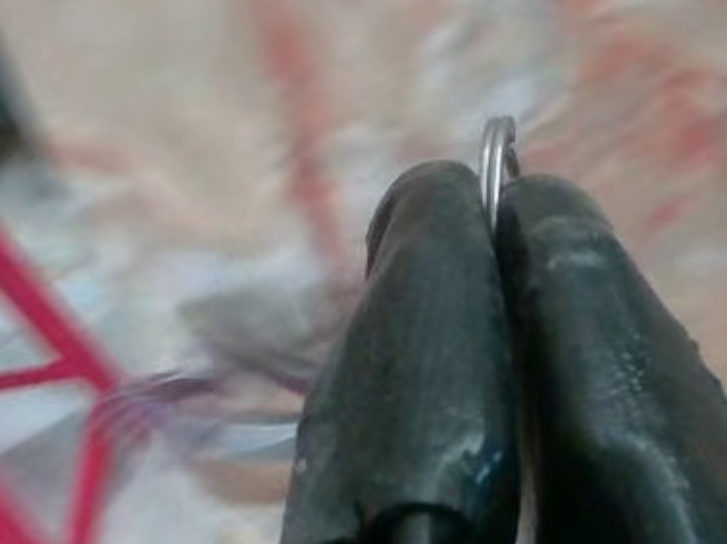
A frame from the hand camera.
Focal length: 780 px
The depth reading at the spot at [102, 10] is 37.0 centimetres.
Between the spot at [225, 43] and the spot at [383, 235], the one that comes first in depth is the spot at [383, 235].
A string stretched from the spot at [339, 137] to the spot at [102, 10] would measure 12.5 centimetres.
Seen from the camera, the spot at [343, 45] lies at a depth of 37.7 centimetres.
